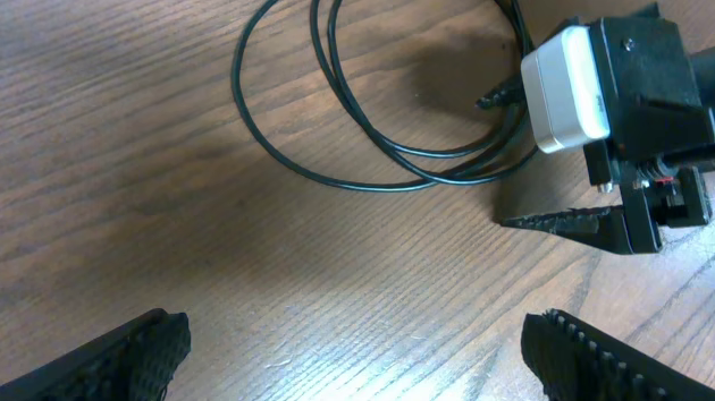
How far would I have to move to get from the point at (449, 184) to the point at (18, 315) in a straight line in centimetres? No need to be exact. Don't use digits.
Twenty-five centimetres.
Depth reading at the point at (230, 176) in centimetres? No need to be exact. Don't use digits.
Twenty-two centimetres.
Estimate the distance between the camera and the point at (18, 315). Answer in centimetres. No need to be exact. Don't use digits.
Eighteen centimetres.
